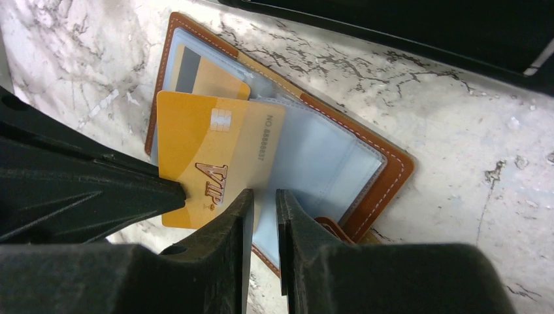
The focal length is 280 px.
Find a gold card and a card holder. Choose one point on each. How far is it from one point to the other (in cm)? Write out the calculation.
Gold card: pixel (218, 132), depth ≈ 13.0 cm
Card holder: pixel (345, 193), depth ≈ 13.1 cm
Difference in the image plane ≈ 6.5 cm
Depth difference = 13.1 - 13.0 = 0.1 cm
Straight-line distance = √(difference in the image plane² + depth difference²) = √(6.5² + 0.1²) = 6.5 cm
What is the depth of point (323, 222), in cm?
13.4
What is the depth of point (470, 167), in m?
0.11
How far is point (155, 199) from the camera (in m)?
0.14
